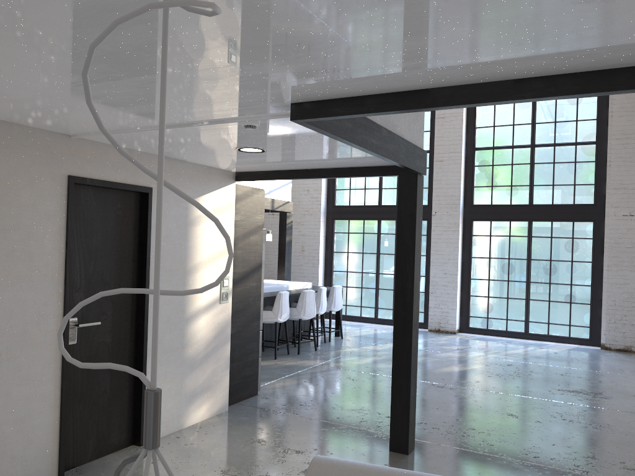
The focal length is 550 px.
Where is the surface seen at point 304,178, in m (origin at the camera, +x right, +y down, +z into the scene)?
(-0.11, -0.61, 4.90)

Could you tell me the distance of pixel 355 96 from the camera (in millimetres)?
2478

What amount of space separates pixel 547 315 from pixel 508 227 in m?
1.78

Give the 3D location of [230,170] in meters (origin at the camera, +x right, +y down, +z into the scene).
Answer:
(-0.81, -0.71, 5.13)

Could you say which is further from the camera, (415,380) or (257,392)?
(257,392)

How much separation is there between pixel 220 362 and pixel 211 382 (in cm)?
20

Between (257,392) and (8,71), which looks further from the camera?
(257,392)

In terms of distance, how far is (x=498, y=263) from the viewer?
414 inches

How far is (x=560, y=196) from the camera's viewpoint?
10032 millimetres

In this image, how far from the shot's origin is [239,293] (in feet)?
18.0

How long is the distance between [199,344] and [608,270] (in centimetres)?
751

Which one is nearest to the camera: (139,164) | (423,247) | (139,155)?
(139,164)

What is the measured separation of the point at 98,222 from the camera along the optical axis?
3.95 metres

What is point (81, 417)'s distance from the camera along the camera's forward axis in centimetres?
387

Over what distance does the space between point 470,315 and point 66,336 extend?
853cm

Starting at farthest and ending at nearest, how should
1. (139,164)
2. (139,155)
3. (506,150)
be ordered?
(506,150), (139,155), (139,164)

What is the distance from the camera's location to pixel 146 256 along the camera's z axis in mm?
4270

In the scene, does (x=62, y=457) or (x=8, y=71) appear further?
(x=62, y=457)

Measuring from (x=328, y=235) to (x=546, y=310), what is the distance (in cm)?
469

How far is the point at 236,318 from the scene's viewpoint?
5469mm

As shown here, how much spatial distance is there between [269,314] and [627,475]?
4758 mm

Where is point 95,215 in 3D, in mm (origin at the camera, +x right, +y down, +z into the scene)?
(-1585, -218, 3920)

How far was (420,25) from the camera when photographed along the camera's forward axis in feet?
5.47
